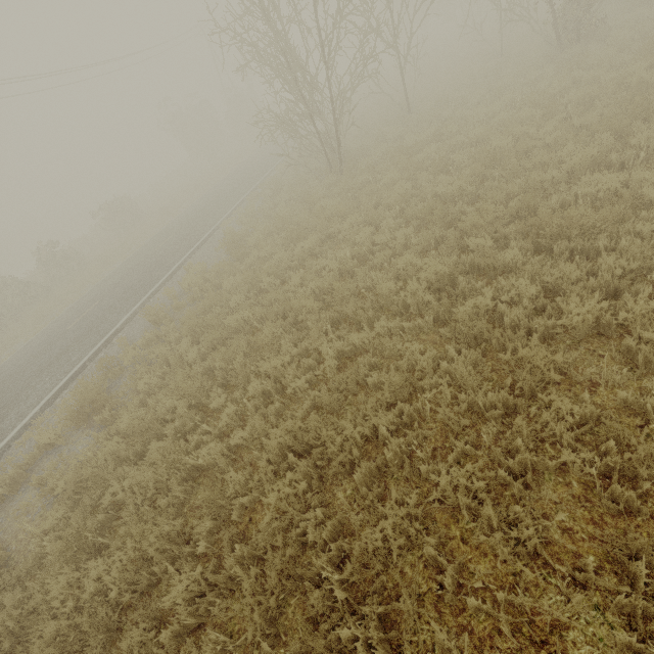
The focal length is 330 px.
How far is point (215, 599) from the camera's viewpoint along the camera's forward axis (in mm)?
3705

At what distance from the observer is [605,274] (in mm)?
4398

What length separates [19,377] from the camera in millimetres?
11281

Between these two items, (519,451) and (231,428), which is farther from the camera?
(231,428)

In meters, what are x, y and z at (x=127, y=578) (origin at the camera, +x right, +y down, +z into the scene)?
(-2.59, 3.26, 4.23)

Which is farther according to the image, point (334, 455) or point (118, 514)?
point (118, 514)

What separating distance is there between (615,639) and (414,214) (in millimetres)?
7947

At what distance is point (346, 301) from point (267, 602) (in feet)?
16.1

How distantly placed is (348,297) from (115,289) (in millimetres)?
12633

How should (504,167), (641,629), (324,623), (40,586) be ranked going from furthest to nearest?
(504,167) > (40,586) > (324,623) > (641,629)

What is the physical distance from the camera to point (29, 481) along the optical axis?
696 cm

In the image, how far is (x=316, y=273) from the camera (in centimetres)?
858

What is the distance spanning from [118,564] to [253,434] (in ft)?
7.16

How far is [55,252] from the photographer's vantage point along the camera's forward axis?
22156 mm

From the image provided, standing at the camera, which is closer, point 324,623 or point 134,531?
point 324,623

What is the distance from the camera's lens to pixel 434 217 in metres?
7.44

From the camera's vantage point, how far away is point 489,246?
6.14 meters

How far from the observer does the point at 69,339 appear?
476 inches

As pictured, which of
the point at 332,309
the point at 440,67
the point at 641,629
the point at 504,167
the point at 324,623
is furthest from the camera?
the point at 440,67

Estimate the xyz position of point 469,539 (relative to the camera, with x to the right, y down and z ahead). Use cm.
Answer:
(144, 214, 331)

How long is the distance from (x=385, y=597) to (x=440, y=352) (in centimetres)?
323
